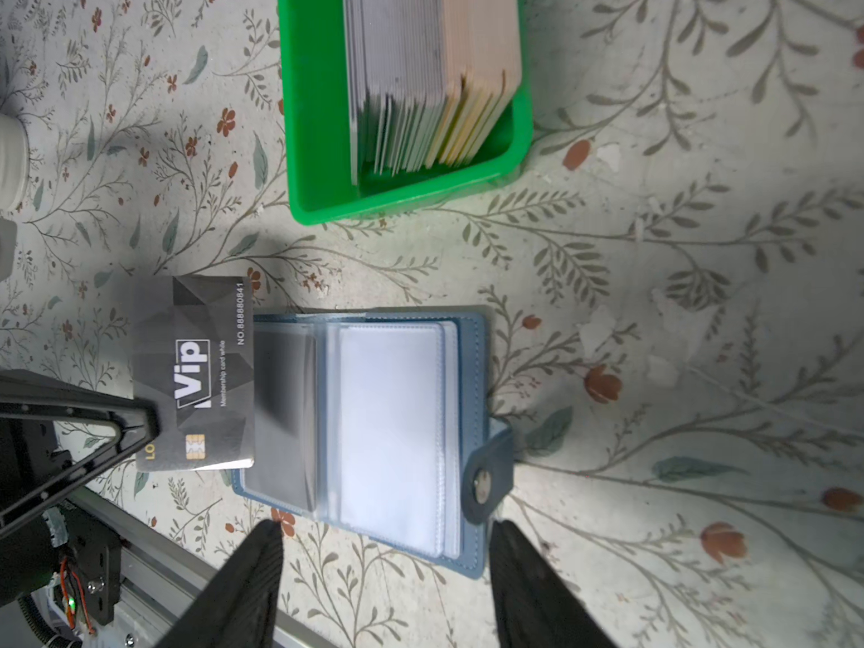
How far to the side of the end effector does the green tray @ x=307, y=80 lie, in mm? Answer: left by 31 millimetres
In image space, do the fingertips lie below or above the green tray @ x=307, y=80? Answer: below
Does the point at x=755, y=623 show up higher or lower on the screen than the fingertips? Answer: lower
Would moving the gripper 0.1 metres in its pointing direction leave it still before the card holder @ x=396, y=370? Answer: no
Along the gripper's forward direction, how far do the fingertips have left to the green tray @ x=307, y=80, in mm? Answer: 125 millimetres
